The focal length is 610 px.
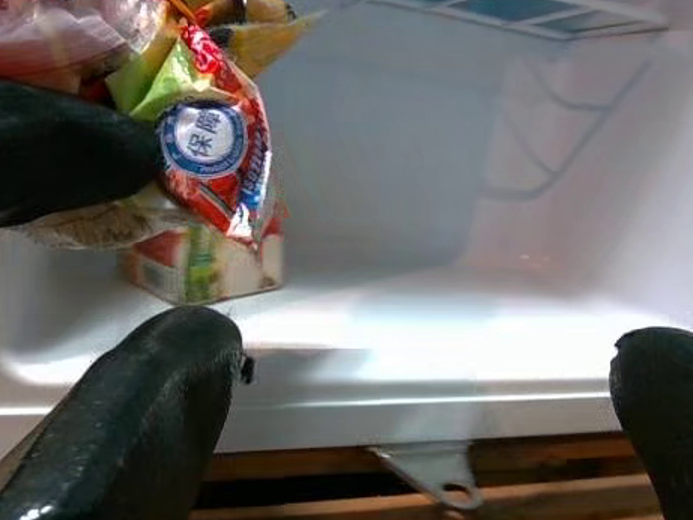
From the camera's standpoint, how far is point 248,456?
0.253m

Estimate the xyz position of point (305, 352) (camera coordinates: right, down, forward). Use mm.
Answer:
(-17, 40, 263)

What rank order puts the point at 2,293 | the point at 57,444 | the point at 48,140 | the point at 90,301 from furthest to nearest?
the point at 90,301 → the point at 2,293 → the point at 48,140 → the point at 57,444

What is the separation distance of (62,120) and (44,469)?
7.9cm

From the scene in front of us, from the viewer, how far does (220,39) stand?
16.7 cm

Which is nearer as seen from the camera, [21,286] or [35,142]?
[35,142]

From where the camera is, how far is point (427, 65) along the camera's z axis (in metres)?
0.422

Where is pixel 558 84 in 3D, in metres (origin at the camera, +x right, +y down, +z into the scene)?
(0.157, -0.129, 0.445)

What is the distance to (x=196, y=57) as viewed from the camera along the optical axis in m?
0.150

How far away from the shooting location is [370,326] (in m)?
0.300

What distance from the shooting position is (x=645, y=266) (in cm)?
37.2

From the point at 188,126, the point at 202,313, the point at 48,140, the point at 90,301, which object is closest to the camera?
the point at 202,313

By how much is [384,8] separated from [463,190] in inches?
5.52

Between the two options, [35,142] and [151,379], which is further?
[35,142]

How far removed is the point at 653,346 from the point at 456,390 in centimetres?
18.4

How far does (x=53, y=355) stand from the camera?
8.87 inches

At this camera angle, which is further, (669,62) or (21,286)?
(669,62)

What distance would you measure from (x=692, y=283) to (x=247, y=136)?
29.7 cm

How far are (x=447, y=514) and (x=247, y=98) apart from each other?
178mm

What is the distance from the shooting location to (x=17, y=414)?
21.3cm

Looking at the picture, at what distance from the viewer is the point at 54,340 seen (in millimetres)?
236

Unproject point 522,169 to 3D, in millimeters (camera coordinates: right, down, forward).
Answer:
(136, -70, 463)

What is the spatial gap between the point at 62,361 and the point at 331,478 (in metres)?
0.121
